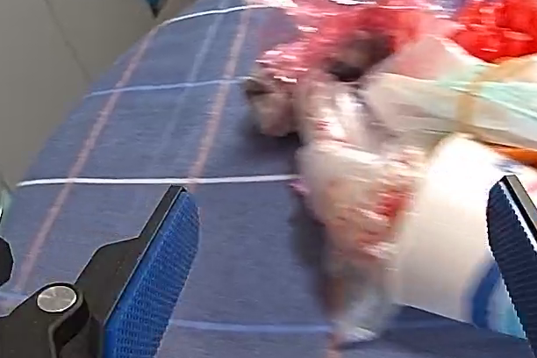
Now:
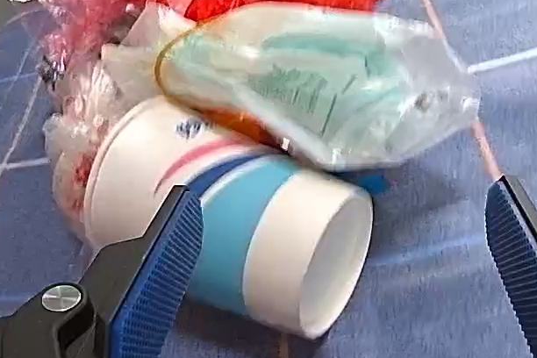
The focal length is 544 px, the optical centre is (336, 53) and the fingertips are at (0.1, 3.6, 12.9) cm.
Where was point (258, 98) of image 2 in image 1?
out of view
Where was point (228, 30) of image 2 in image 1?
out of view
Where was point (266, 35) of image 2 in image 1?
out of view
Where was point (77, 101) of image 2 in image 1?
[333, 125]
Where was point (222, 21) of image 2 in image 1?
[533, 64]
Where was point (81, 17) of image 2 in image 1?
[325, 38]
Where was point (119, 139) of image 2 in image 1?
[433, 173]
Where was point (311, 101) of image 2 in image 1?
out of view
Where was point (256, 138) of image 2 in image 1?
out of view
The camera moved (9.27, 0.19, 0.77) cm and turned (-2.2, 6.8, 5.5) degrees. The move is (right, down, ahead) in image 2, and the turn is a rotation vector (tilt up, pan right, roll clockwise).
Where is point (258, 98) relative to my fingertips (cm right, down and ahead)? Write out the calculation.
In image 1: out of view, so can't triangulate
Estimated depth ≈ 17.3 cm
Right of the camera = (x − centre x) × depth ÷ focal length = (258 − 336) × 17.3 ÷ 544 = -2.5 cm
Down from the camera = (y − centre y) × depth ÷ focal length = (98 − 53) × 17.3 ÷ 544 = 1.4 cm
From the fingertips = (right, down, depth) − fingertips = (-2.5, 1.4, 17.3) − (0.1, 3.6, 12.9) = (-2.6, -2.2, 4.4) cm
Between the fingers? no
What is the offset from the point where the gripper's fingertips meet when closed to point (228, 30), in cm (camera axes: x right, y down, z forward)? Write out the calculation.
In image 1: out of view, so can't triangulate
Estimated depth ≈ 18.8 cm
Right of the camera = (x − centre x) × depth ÷ focal length = (228 − 336) × 18.8 ÷ 544 = -3.7 cm
Down from the camera = (y − centre y) × depth ÷ focal length = (30 − 53) × 18.8 ÷ 544 = -0.8 cm
From the fingertips = (right, down, depth) − fingertips = (-3.7, -0.8, 18.8) − (0.1, 3.6, 12.9) = (-3.8, -4.4, 5.9) cm
Between the fingers? no
